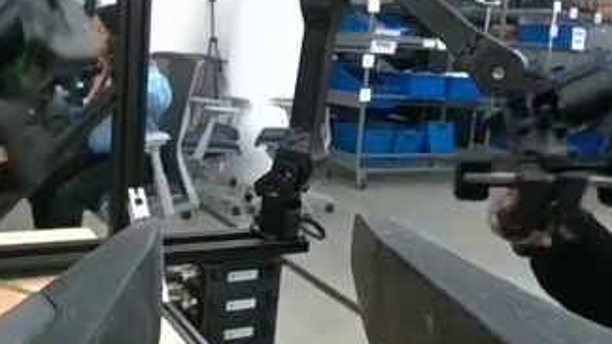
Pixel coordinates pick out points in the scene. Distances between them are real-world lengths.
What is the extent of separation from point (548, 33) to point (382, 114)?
5.552 ft

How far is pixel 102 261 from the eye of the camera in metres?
0.081

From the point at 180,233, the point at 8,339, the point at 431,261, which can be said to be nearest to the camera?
the point at 8,339

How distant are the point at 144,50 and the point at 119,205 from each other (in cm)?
19.8

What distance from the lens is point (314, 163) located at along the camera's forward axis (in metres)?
0.880

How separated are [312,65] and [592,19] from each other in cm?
547.4

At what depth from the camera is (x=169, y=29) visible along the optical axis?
4561 millimetres

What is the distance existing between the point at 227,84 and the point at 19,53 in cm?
433.7

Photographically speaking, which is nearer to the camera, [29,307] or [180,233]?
[29,307]

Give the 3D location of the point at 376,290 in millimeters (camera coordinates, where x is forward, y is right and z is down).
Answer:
(97, 10, 18)

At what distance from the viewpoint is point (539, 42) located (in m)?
5.684

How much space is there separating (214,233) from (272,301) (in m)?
0.128

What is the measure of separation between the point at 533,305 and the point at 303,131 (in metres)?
0.792

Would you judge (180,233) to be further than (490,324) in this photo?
Yes

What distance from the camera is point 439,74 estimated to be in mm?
5264

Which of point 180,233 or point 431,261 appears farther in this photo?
point 180,233

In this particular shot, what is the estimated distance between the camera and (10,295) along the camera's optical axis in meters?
0.653

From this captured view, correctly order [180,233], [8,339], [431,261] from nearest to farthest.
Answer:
[8,339] < [431,261] < [180,233]

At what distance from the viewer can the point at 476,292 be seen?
79 mm

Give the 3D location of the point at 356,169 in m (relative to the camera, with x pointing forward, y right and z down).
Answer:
(4.966, 0.369, -0.029)

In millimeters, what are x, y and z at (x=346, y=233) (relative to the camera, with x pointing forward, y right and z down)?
(3937, 232, 378)

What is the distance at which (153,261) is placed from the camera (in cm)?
8.9

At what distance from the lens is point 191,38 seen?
4642mm
